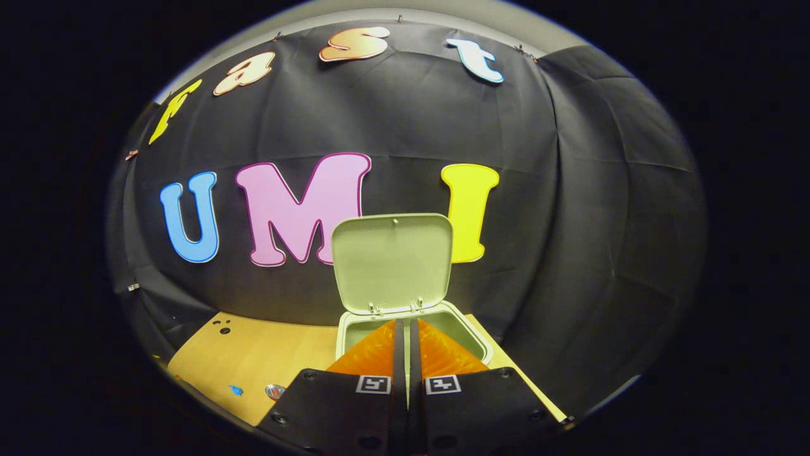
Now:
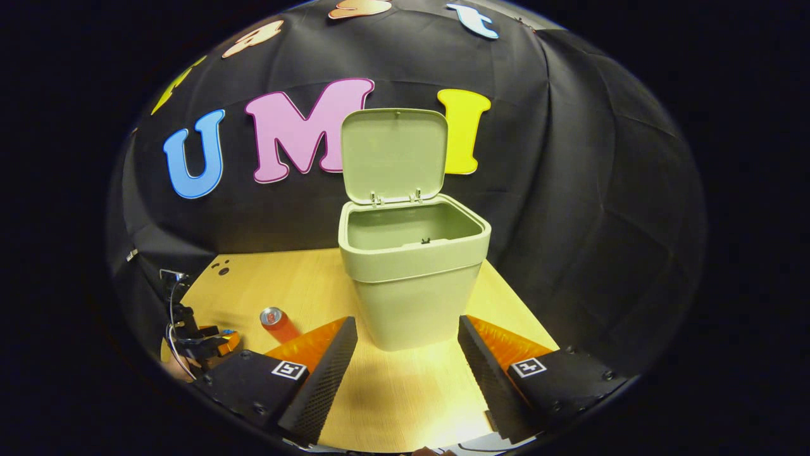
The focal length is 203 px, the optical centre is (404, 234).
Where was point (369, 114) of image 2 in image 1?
[363, 222]
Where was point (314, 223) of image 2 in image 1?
[314, 303]
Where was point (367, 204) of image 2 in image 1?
[366, 314]
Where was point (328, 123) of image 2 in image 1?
[322, 210]
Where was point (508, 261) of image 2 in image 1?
[514, 334]
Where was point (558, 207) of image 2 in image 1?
[567, 279]
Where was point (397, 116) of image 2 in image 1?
[395, 225]
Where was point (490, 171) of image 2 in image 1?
[498, 250]
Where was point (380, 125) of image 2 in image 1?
[375, 234]
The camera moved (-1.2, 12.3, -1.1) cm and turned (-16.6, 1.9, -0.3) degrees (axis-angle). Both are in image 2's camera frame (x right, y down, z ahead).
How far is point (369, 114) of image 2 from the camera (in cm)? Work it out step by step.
In image 1: (363, 222)
Lens distortion: too large to triangulate
Depth by eye ≈ 27.6 cm
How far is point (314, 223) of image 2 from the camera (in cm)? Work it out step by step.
In image 1: (314, 303)
Lens distortion: too large to triangulate
Depth by eye ≈ 60.5 cm
